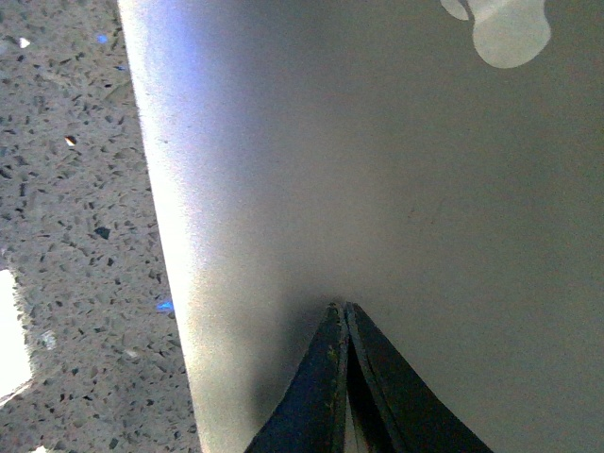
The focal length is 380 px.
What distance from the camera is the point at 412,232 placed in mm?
105

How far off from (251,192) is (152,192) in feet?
0.085

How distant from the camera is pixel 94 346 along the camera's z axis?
9.8 cm

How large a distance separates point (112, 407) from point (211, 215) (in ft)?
0.190

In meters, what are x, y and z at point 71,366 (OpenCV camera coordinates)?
(-0.060, 0.035, 0.097)

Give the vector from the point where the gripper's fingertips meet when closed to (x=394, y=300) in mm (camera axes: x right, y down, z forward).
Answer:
(18, -3, 3)

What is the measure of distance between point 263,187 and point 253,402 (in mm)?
57

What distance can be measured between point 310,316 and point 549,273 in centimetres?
7.5

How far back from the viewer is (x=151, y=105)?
0.306ft

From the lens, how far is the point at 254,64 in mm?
97

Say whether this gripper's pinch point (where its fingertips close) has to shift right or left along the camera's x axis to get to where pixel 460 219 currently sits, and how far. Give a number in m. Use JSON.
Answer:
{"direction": "right", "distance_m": 0.038}

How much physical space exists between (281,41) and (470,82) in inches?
2.14

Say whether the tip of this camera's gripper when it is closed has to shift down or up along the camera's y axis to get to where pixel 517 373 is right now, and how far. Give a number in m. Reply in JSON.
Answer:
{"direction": "down", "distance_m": 0.020}

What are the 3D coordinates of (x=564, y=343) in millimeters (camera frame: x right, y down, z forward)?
(80, 35, 114)

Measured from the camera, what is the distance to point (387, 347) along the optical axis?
0.079m

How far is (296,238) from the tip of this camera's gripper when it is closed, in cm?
2.3

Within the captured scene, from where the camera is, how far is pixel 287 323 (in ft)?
0.327

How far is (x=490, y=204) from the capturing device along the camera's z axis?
0.109m

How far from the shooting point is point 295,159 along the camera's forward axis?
100 millimetres

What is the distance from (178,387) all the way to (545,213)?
0.385 ft

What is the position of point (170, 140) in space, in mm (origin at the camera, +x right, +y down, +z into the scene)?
(-33, -23, 94)

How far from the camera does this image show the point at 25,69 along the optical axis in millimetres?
93
